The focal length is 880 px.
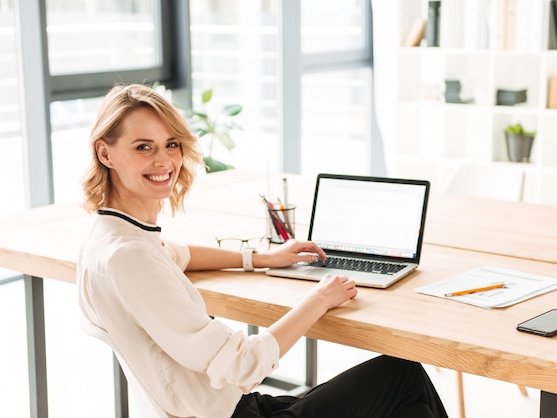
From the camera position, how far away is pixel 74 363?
12.1ft

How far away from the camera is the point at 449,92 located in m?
5.54

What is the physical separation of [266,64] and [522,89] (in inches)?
64.6

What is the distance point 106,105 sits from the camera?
1.89 m

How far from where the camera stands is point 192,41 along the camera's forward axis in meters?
5.34

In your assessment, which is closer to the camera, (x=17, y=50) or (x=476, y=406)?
(x=476, y=406)

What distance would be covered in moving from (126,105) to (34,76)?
107 inches

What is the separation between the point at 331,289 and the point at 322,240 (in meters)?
0.42

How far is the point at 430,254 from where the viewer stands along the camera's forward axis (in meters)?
2.37

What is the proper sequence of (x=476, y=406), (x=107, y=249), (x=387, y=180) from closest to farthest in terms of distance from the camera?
(x=107, y=249) → (x=387, y=180) → (x=476, y=406)

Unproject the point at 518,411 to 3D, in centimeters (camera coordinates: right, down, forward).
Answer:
(85, 72, 311)

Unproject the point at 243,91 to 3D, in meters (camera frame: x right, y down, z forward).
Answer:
(-0.23, -0.77, 5.77)

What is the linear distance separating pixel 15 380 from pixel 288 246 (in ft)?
5.69

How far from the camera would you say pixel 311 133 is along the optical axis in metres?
6.37

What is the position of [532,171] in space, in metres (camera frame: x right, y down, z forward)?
(1.53, -0.23, 5.27)

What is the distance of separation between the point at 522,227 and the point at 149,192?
1292mm

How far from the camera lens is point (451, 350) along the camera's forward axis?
5.56 feet

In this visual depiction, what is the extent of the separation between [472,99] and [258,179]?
2.54 meters

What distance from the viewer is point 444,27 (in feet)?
18.0

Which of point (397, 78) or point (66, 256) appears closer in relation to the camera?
point (66, 256)

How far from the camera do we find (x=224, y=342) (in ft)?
5.55

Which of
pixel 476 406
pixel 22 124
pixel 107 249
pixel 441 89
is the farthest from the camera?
pixel 441 89
